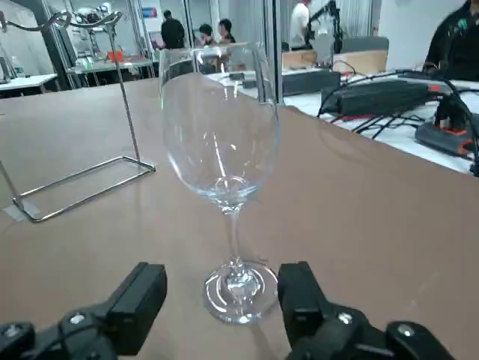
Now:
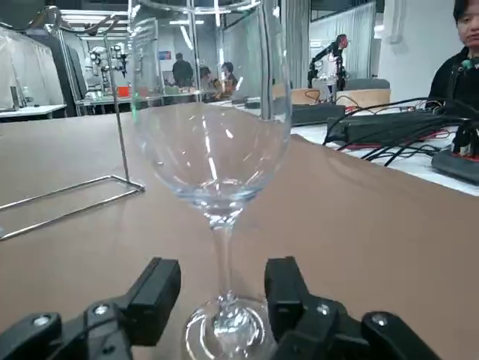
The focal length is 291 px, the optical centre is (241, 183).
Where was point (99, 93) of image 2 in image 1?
[89, 59]
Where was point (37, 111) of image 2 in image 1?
[30, 83]
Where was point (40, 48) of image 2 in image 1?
[21, 11]
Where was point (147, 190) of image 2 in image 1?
[158, 170]
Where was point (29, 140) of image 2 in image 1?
[33, 119]
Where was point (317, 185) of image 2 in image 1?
[310, 160]
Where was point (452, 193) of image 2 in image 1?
[427, 165]
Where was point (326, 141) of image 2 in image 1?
[320, 113]
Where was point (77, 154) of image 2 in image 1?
[84, 134]
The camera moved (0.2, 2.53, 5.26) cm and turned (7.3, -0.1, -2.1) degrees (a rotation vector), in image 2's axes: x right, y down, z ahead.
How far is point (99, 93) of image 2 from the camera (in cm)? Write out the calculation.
Same point in image 1: (89, 59)
Lens distortion: small
With the camera's turn undone = (89, 59) rotated by (-7.3, 0.1, 2.1) degrees = (100, 96)
Disparity in y = 96 - 93 = 3 px, too small to triangulate
Estimated depth ≈ 476.3 cm
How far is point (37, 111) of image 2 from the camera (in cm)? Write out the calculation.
Same point in image 1: (30, 83)
Lens distortion: small
With the camera's turn undone = (30, 83) rotated by (-7.3, 0.1, 2.1) degrees = (41, 116)
Disparity in y = 116 - 111 = 5 px, too small to triangulate
Estimated depth ≈ 262.8 cm
